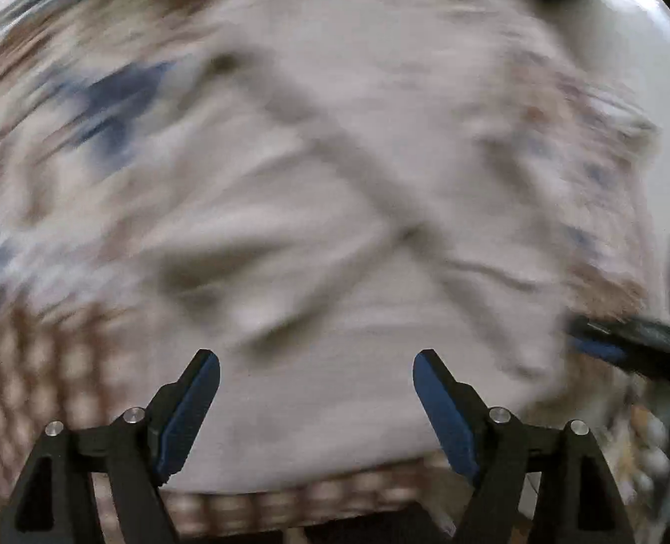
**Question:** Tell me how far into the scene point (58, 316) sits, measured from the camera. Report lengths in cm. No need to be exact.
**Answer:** Roughly 11 cm.

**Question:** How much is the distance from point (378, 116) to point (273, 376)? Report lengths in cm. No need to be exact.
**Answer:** Just about 16 cm.

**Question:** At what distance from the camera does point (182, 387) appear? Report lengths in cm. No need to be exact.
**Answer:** Roughly 8 cm.

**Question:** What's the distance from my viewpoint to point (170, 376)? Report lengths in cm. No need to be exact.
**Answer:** Estimated at 13 cm.

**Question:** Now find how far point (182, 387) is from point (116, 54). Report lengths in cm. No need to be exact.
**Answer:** About 25 cm apart.

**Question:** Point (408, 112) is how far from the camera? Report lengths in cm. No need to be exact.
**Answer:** 18 cm, roughly.

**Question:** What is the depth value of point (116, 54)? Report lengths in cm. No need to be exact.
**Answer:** I'd estimate 14 cm.

